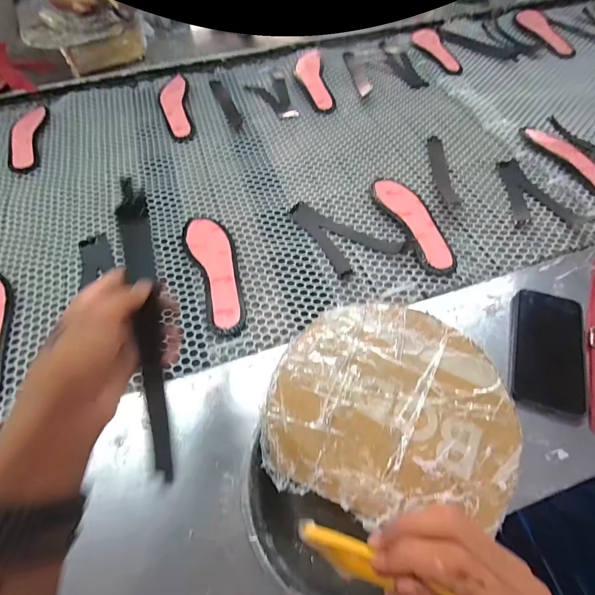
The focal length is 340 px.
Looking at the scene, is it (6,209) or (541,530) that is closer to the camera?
(6,209)

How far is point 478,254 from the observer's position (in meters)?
0.537

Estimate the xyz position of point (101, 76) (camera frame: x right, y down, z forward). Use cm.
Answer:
(-49.9, -56.3, 85.6)

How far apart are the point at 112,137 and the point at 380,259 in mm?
647

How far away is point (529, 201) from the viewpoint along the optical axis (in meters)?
0.588

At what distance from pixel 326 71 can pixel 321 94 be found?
0.118 m

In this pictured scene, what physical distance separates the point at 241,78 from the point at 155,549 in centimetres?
96.6

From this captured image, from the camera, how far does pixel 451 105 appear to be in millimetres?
765

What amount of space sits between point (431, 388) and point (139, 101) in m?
0.896

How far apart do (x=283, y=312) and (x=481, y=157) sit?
52.1cm

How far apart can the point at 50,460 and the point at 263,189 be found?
54.9 centimetres

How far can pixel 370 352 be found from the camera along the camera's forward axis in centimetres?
34.6

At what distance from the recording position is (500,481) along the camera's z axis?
0.923 ft

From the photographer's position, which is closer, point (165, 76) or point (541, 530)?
point (541, 530)

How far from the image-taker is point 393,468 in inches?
11.43

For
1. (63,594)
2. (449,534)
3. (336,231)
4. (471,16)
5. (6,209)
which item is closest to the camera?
(449,534)

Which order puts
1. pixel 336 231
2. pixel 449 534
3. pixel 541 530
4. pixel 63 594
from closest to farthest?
1. pixel 449 534
2. pixel 63 594
3. pixel 336 231
4. pixel 541 530

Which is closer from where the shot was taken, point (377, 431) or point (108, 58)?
point (377, 431)

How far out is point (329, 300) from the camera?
1.645 feet

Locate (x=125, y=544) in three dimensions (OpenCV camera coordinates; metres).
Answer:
(-0.167, 0.240, 0.326)

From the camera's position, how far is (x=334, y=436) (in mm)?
306

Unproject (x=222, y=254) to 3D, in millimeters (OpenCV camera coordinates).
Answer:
(-121, -68, 539)

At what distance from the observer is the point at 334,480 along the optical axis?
0.287m
